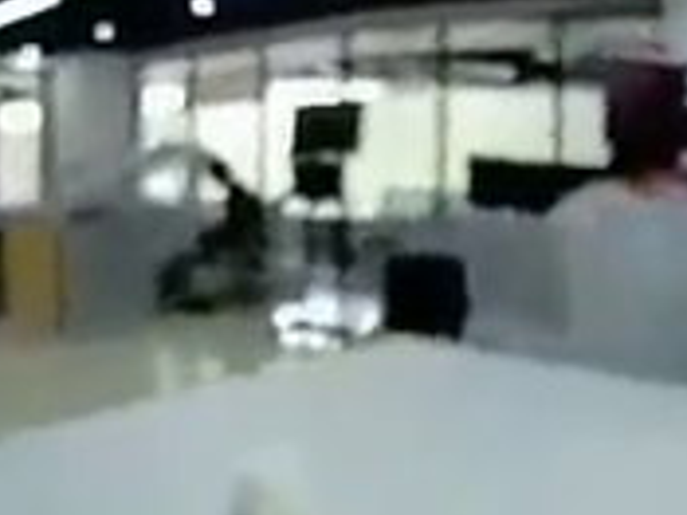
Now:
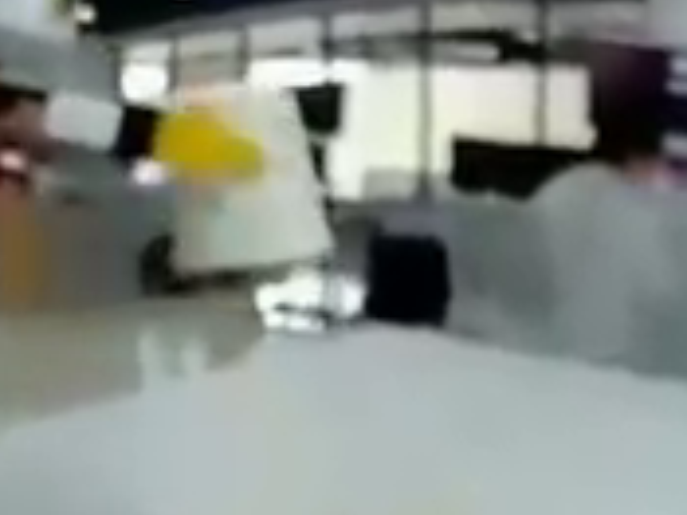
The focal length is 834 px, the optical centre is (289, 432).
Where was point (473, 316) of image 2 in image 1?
[490, 329]
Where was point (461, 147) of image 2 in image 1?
[478, 166]
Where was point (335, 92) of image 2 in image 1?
[354, 111]
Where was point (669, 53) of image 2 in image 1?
[685, 70]
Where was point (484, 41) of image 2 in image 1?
[503, 61]
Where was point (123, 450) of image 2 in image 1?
[143, 454]
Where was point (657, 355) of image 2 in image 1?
[674, 367]
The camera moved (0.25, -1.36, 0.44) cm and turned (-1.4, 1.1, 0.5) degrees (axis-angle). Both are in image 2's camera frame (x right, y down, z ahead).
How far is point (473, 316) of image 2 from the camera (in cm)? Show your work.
Match in image 1: (490, 329)
Lens distortion: small
Corrected for the turn = (490, 329) rotated by (1.4, -1.1, -0.5) degrees = (473, 307)
Parallax in y = 307 - 316 = -9 px, too small to triangulate
Estimated depth: about 234.3 cm
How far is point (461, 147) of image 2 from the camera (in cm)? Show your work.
Match in image 1: (478, 166)
Lens distortion: too large to triangulate
Estimated depth: about 525.5 cm
